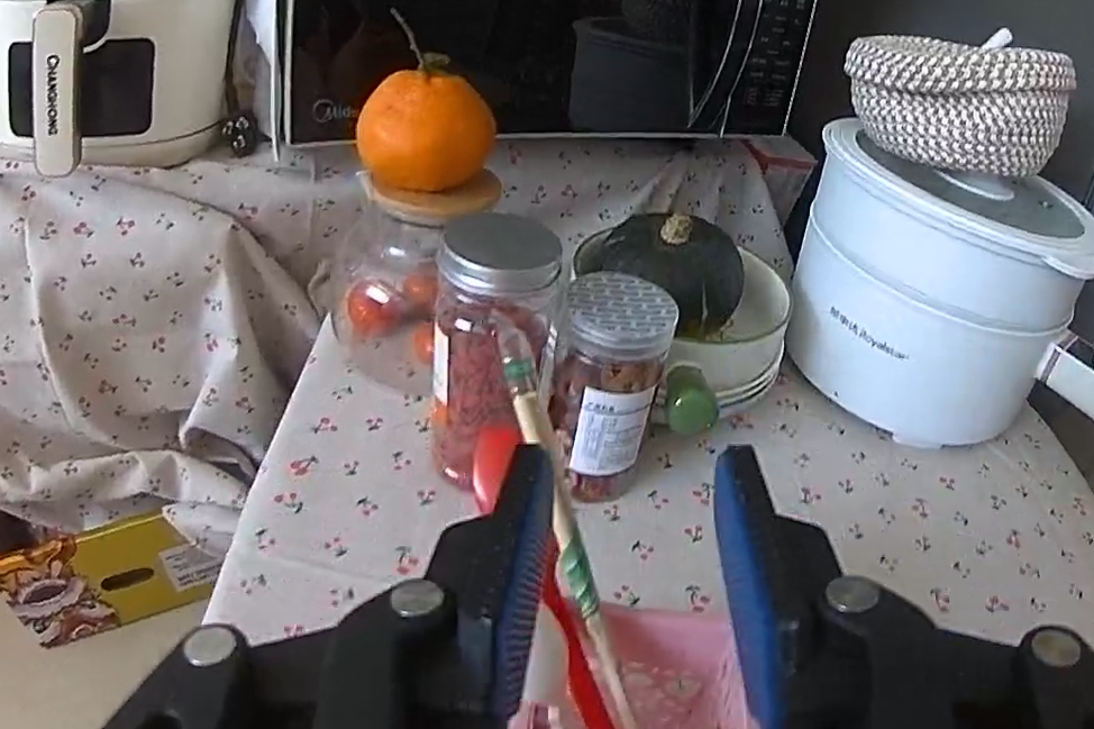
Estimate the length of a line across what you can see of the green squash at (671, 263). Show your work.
Real size ≈ 9.5 cm
Opposite edges: (614, 227), (736, 305)
Size in the image = √((736 - 614)² + (305 - 227)²) = 145 px
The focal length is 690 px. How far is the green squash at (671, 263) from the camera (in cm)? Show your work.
Distance from the camera = focal length · real size / size in the image = 690 · 9.5 / 145 = 45.2 cm
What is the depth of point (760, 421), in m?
0.473
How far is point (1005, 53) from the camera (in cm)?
37.7
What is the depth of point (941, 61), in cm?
39.3
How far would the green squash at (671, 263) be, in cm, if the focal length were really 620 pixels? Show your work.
Distance from the camera = focal length · real size / size in the image = 620 · 9.5 / 145 = 40.6 cm
